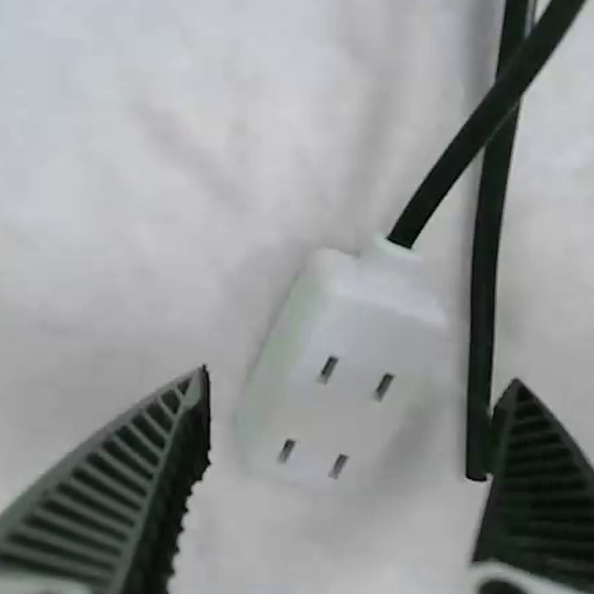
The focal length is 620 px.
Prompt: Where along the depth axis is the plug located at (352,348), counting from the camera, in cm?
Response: ~13.7 cm

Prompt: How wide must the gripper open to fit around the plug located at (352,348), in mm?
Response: ~39 mm

